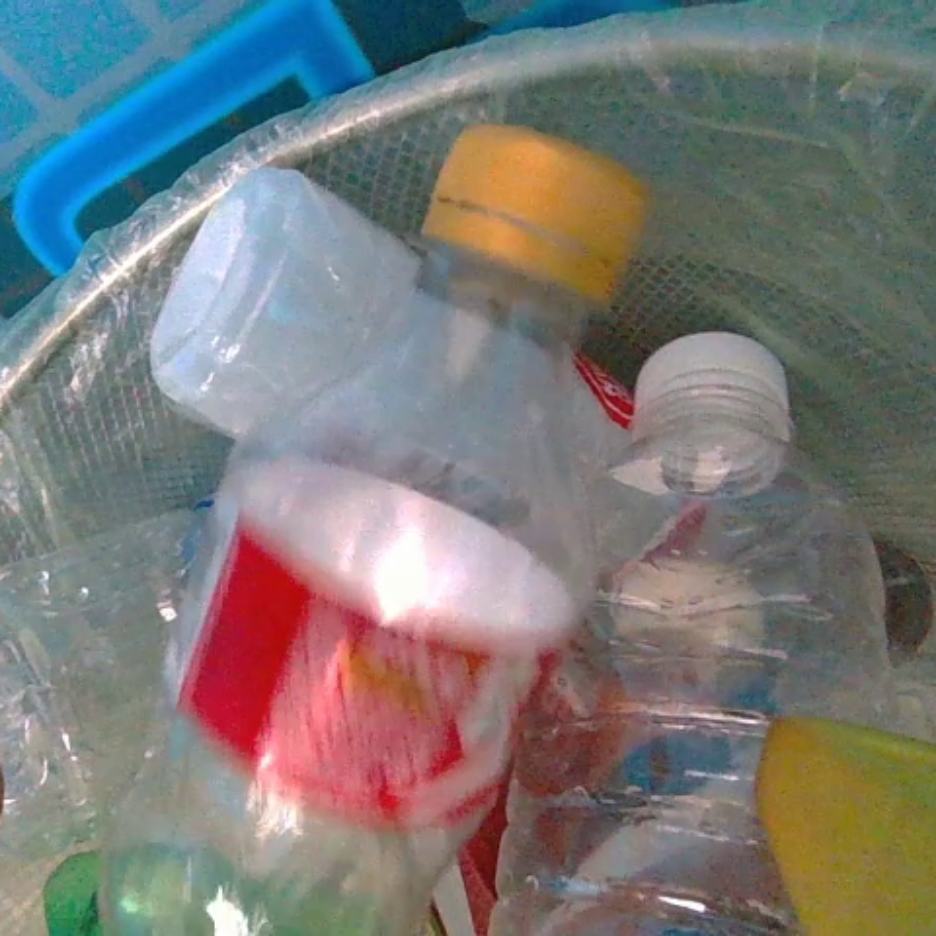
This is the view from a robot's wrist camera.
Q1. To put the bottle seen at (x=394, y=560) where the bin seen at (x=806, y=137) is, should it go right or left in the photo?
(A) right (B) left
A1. A

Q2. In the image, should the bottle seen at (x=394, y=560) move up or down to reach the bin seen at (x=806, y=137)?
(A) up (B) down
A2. A

